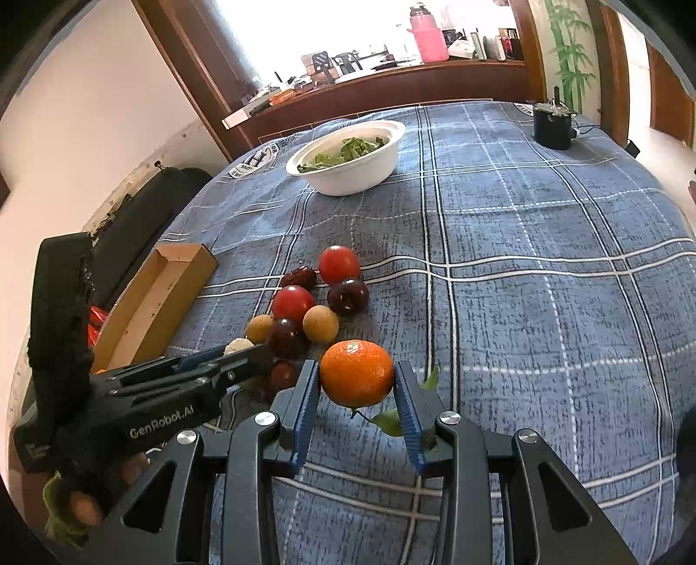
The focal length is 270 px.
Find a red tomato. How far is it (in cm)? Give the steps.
Pixel: (339, 264)
Edge pixels: (319, 269), (357, 258)
Span in pixels = √((357 − 319)² + (269 − 258)²) = 40 px
True span ≈ 3.0 cm
Depth = focal length × true span / span in pixels = 270 × 3.0 / 40 = 20.2 cm
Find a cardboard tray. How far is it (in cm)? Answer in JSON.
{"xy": [155, 300], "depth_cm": 33.5}
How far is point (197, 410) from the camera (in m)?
0.09
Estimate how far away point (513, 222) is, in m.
0.19
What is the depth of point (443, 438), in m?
0.07
